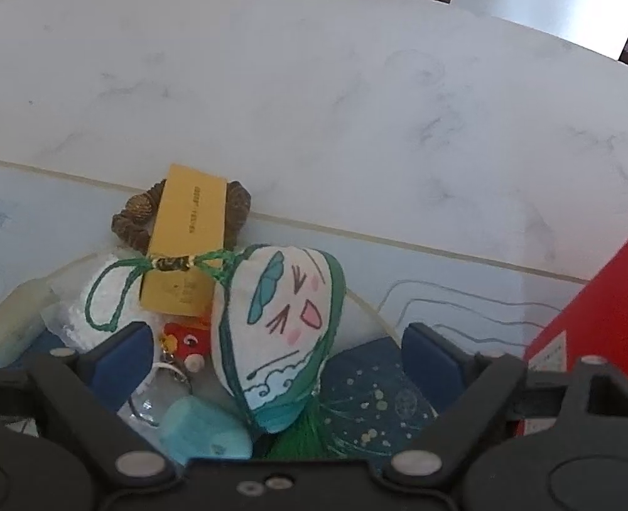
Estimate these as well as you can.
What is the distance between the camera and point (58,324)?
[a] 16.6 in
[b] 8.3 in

b

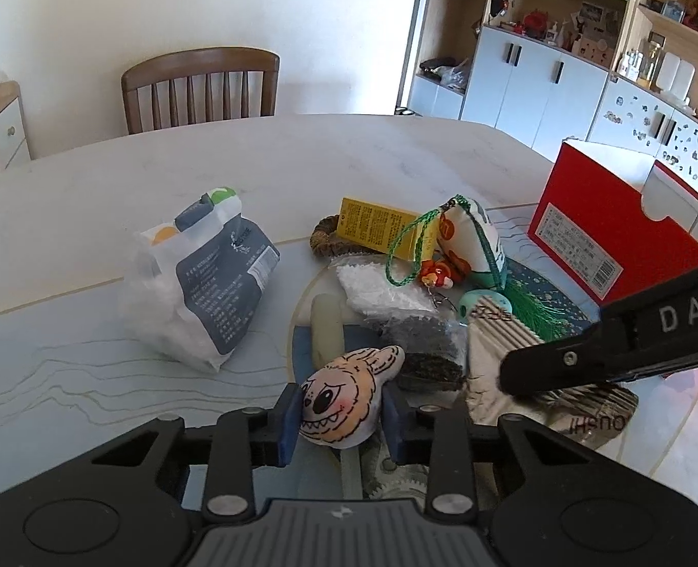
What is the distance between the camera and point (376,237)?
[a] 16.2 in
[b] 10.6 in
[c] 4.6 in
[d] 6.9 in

b

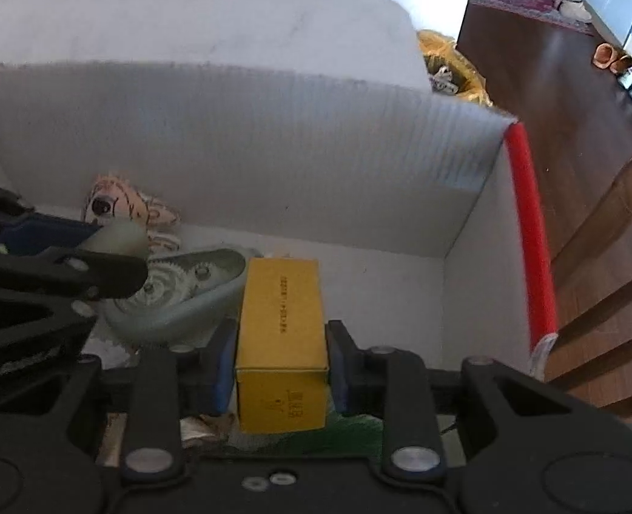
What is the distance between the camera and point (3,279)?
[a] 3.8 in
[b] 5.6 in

a

